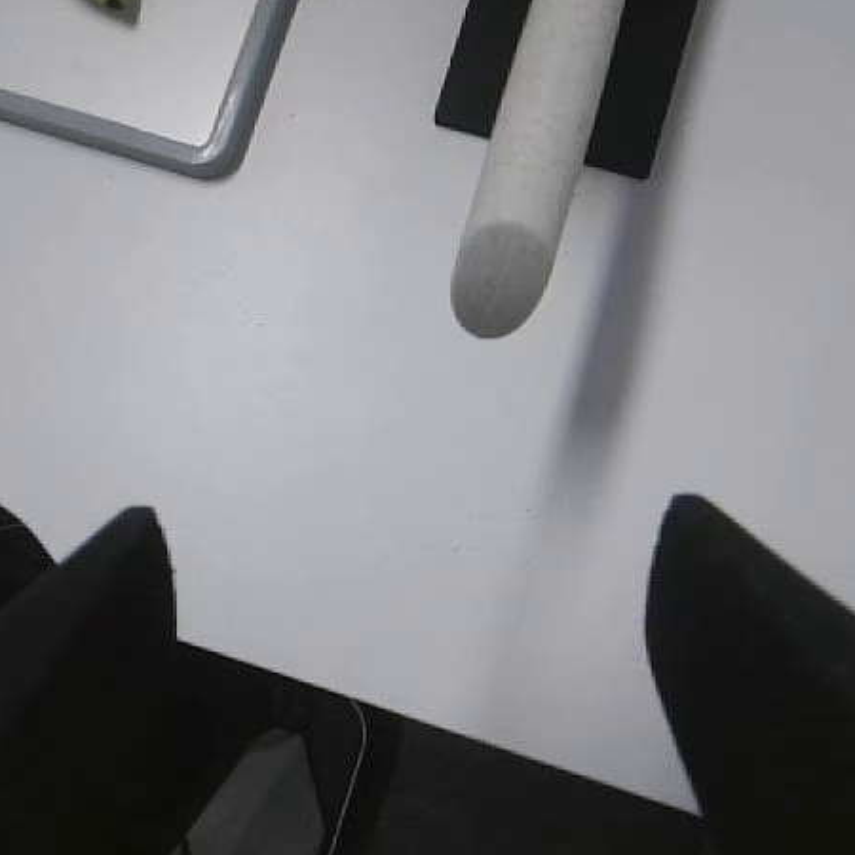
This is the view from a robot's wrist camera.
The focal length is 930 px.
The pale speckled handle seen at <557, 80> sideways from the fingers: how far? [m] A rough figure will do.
right: 0.03
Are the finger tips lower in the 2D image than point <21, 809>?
no
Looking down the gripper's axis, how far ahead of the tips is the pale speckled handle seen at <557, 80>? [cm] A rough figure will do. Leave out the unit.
8
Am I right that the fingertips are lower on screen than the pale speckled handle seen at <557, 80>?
yes
